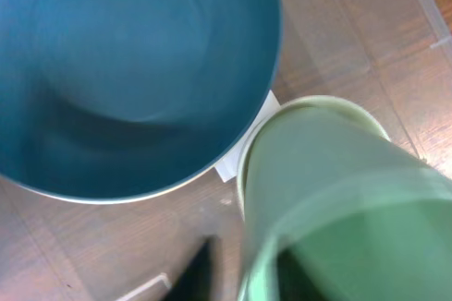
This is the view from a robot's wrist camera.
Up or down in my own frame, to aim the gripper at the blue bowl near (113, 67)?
Up.
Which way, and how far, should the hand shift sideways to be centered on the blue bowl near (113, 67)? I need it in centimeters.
Left: 9.4 centimeters.
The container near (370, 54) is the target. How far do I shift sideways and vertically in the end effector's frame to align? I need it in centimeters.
Right: 10.7 centimeters, up: 2.8 centimeters.
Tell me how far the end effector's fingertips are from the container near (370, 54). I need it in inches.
8.9 inches.
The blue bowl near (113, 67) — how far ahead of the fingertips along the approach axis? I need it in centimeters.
14.3 centimeters.
